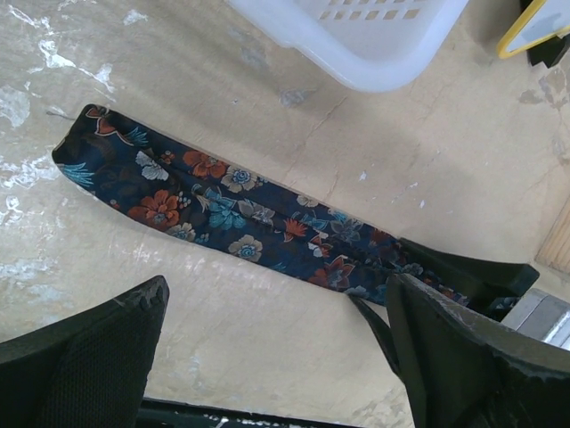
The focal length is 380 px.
Prompt: Pixel (288, 166) to pixel (12, 335), how far?
(A) 513 mm (B) 210 mm (C) 134 mm (D) 328 mm
Response: (B)

Prompt: More than 200 mm between the camera and pixel (288, 166)?
(A) Yes (B) No
Response: (A)

Prompt: Tell me the distance from the viewpoint to pixel (345, 294).
(A) 540 mm (B) 335 mm
Response: (B)

Prompt: Is pixel (309, 45) nearer the camera than pixel (282, 326), or is it the reverse?
(A) pixel (309, 45) (B) pixel (282, 326)
Response: (A)

Prompt: What's the camera depth reading for pixel (12, 335)?
(A) 129 mm (B) 36 mm (C) 68 mm (D) 246 mm
Response: (D)

